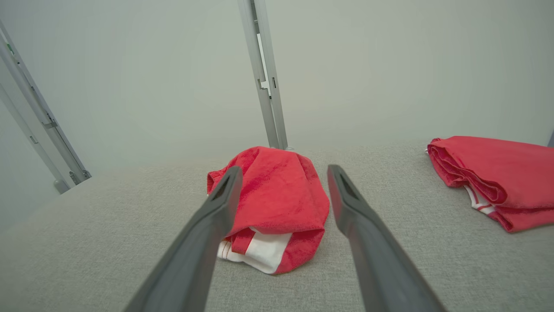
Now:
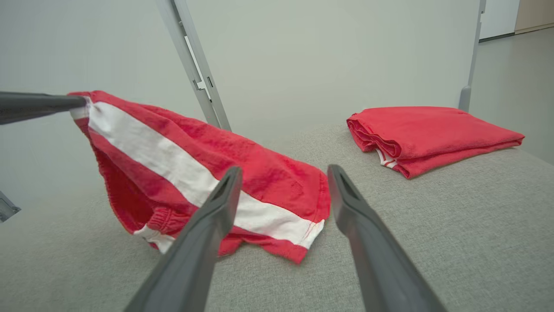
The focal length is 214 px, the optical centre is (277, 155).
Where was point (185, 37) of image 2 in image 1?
[258, 35]
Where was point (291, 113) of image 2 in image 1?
[350, 123]
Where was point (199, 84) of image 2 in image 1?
[263, 83]
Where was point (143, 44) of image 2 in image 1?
[216, 40]
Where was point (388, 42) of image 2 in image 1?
[477, 59]
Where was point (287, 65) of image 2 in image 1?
[356, 73]
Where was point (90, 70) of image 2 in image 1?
[167, 59]
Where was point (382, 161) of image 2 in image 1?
[474, 203]
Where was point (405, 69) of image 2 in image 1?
[493, 92]
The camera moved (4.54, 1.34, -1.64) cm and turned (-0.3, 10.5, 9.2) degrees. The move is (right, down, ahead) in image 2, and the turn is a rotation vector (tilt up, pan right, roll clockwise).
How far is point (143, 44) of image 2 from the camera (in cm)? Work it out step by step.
Same point in image 1: (216, 40)
Lens distortion: small
Without the rotation = (216, 40) rotated by (0.3, -10.5, -9.2) degrees = (151, 45)
Parallax in x = 151 - 143 = 8 px, too small to triangulate
Depth by eye ≈ 67.5 cm
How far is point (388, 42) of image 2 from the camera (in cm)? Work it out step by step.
Same point in image 1: (477, 59)
Lens distortion: too large to triangulate
Depth by eye ≈ 72.0 cm
